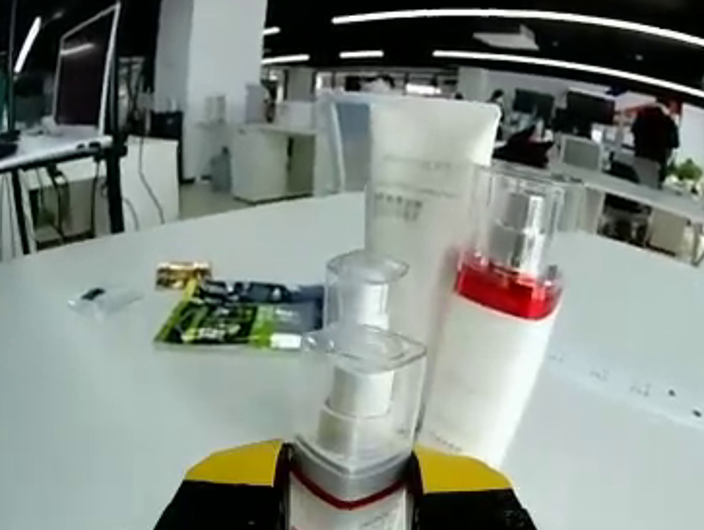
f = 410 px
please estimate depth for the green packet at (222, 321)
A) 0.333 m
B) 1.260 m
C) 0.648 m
A) 0.333 m
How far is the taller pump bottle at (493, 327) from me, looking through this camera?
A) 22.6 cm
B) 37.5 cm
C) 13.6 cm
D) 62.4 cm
C) 13.6 cm
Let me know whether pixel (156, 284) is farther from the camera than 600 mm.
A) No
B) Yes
A) No
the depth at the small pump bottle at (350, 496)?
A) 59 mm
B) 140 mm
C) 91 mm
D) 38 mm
C) 91 mm
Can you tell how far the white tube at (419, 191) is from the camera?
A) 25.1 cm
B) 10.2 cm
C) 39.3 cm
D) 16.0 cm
D) 16.0 cm
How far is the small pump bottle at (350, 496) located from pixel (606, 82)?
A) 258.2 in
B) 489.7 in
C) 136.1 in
A) 258.2 in
